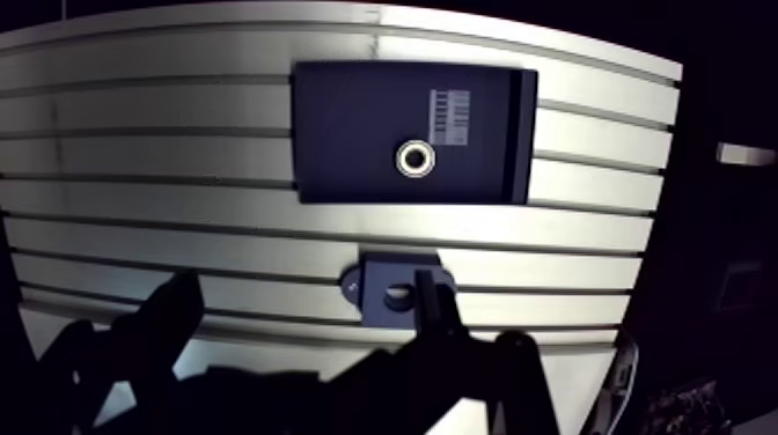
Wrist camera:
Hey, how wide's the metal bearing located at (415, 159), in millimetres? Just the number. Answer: 34
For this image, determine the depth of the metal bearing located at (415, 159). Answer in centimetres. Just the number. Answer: 40.0
